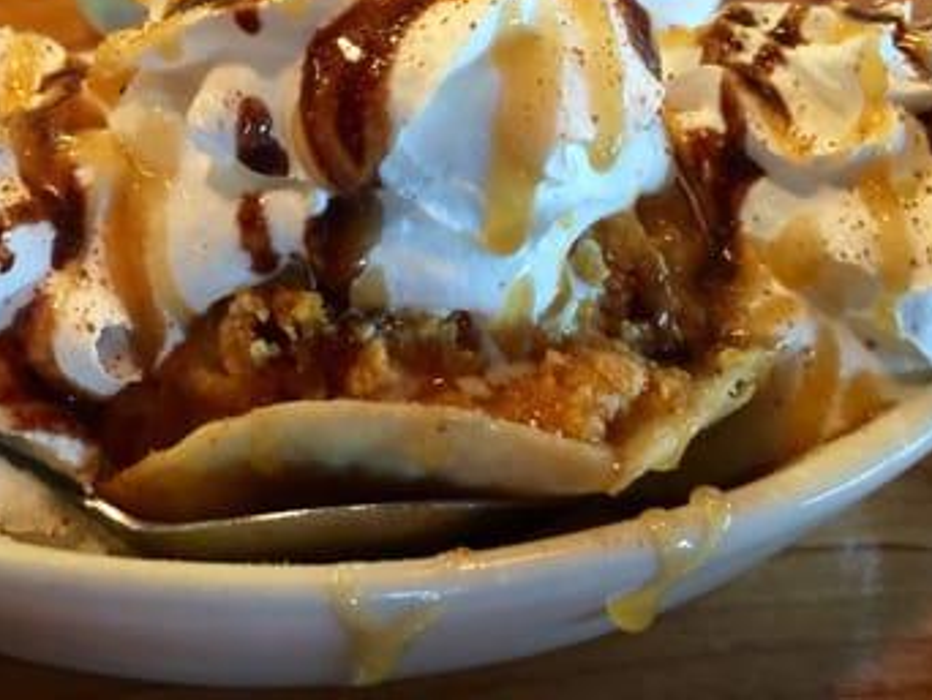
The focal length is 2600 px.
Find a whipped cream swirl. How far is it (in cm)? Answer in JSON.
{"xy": [388, 85], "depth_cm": 35.0}
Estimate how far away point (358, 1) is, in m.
0.36
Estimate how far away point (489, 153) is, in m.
0.35
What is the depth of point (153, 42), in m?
0.36
